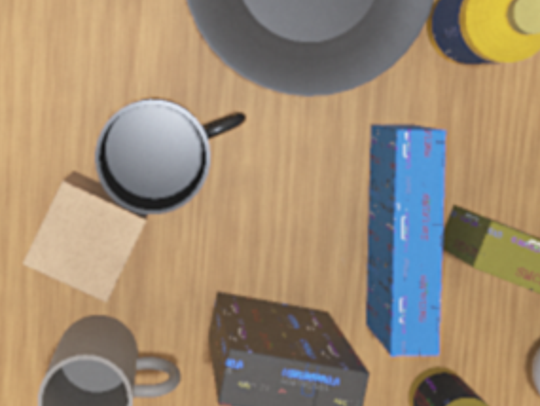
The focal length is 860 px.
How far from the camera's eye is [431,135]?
0.67m

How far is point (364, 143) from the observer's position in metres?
0.75

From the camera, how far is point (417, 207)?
675 millimetres

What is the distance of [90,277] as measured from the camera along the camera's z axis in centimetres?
66.4
